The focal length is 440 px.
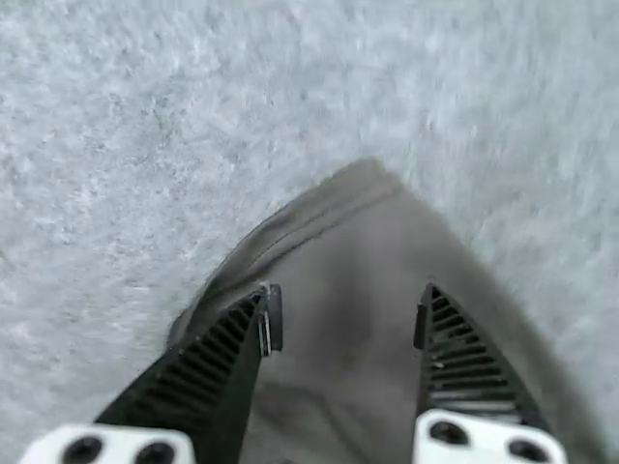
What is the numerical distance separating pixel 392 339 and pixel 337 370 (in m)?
0.03

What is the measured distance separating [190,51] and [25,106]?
0.07 meters

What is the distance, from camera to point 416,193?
208 millimetres

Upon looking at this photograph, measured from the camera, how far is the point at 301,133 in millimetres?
198

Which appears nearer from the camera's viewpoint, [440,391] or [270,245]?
[440,391]

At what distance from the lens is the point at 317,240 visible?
19.8 centimetres

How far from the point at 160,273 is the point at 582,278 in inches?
8.13

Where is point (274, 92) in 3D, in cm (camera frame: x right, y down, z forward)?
(-1.0, -5.9, 19.2)

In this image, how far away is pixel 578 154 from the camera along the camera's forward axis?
0.684 feet

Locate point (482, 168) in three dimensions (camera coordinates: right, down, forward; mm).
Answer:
(87, -28, 208)

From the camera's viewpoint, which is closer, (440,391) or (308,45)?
(440,391)

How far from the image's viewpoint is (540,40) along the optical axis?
0.19 m

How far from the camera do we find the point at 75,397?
0.22 metres

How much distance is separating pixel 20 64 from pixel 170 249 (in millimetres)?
98

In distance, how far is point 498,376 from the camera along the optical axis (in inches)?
3.46

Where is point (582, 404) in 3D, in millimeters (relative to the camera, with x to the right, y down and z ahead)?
(154, 96, 237)

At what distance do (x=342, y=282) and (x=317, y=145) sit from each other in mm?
64

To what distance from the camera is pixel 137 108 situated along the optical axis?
0.623ft

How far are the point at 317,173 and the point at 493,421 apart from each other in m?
0.14

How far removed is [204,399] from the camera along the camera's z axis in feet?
0.29

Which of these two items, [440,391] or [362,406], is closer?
[440,391]
